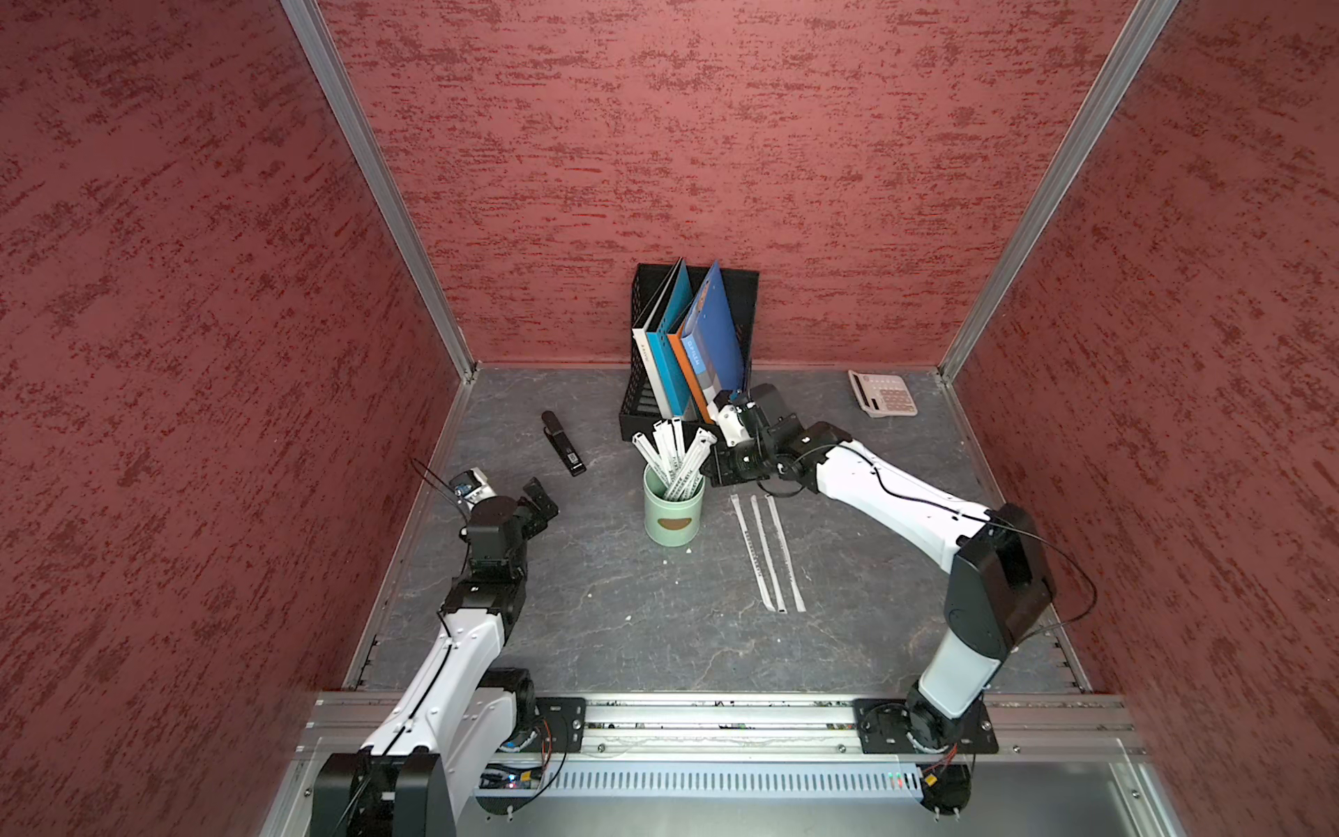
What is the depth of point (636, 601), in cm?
87.6
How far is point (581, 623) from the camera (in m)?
0.853
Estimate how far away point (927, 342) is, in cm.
121.4
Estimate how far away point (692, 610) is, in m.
0.868
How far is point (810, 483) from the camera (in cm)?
62.2
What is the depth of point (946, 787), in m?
0.727
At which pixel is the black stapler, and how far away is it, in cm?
(553, 430), 106.5 cm
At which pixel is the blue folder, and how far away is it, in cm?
(716, 348), 101.8 cm
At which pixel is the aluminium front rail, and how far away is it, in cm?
(669, 730), 76.6 cm
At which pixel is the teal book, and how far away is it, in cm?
(660, 344), 87.9 cm
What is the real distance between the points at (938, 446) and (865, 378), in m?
0.216
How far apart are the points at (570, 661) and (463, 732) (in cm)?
26.7
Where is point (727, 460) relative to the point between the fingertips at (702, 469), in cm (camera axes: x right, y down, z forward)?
3.4, -2.5, -9.4
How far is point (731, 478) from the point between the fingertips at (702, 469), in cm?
10.3
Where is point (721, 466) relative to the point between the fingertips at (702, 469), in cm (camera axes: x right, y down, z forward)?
2.5, -1.6, -10.4
